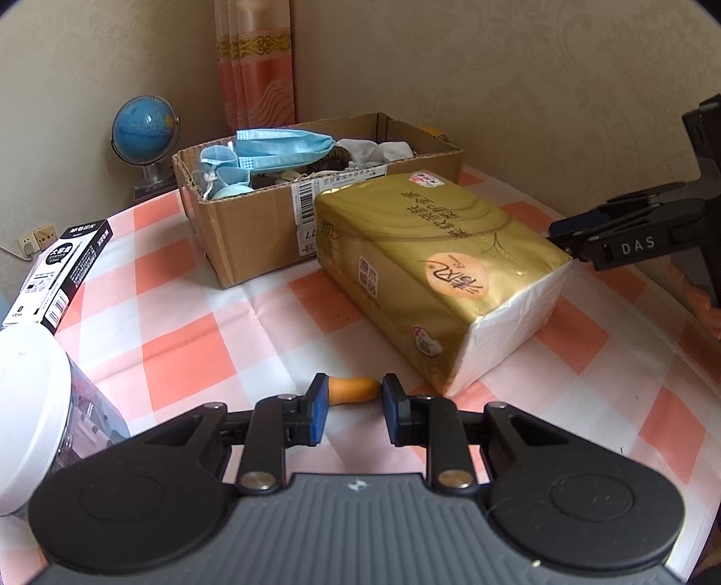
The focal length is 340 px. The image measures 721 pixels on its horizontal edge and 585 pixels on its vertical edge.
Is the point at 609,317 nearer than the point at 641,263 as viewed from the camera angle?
Yes

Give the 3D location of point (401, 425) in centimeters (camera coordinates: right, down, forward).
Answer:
(1.4, 3.9, 10.1)

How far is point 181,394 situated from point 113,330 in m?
0.092

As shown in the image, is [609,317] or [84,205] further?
[84,205]

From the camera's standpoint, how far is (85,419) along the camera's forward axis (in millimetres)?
103

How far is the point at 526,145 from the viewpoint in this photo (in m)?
0.329

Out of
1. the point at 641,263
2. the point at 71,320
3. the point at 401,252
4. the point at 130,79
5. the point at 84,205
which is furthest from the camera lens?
the point at 84,205

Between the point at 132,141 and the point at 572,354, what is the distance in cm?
104.2

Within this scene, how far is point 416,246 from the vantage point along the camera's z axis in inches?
6.15

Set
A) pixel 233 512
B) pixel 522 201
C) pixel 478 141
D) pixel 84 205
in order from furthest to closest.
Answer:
pixel 84 205 → pixel 478 141 → pixel 522 201 → pixel 233 512

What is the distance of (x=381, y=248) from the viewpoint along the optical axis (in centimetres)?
16.1

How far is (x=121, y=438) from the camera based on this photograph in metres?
0.130

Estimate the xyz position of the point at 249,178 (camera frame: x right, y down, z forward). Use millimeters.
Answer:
(-82, -96, 238)

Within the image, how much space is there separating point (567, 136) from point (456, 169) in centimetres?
15.4

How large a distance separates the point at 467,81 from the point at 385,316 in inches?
14.47

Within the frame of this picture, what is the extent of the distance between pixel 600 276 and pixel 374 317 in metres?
0.213

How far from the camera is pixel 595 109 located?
235 mm

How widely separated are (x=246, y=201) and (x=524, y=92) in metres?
0.336

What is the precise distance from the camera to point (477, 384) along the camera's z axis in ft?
0.554

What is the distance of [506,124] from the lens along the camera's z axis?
0.338m

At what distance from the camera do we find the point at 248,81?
2.049 feet

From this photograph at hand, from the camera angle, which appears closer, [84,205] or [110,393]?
[110,393]

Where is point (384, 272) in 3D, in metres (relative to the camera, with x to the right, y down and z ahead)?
(0.014, -0.015, 0.164)
